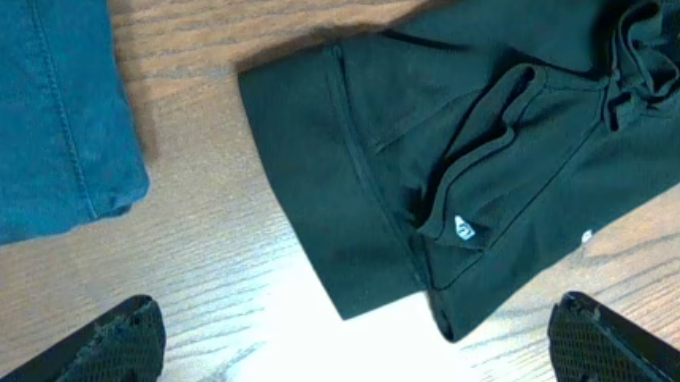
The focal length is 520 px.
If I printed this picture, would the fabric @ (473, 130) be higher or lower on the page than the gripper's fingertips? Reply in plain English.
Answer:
The fabric @ (473, 130) is higher in the picture.
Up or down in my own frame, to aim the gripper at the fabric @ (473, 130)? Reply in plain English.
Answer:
To aim directly at the fabric @ (473, 130), the end effector must shift, in its own frame, down.
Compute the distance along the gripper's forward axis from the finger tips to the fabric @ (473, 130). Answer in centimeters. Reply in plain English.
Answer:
Moving straight along its axis, the tool tip reaches the level of the fabric @ (473, 130) after 26.4 cm.
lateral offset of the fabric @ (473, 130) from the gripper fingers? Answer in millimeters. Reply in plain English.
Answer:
For the fingers to line up with the fabric @ (473, 130), the hand should shift 82 mm to the right.
